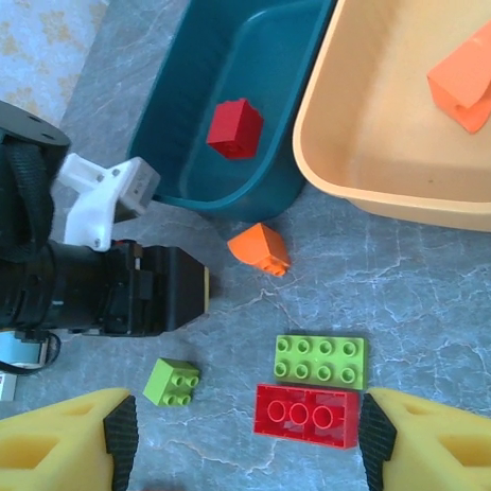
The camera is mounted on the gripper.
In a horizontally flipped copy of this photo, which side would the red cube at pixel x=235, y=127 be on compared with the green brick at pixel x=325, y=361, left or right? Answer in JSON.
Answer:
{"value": "right"}
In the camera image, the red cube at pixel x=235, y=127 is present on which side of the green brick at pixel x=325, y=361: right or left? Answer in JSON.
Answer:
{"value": "left"}
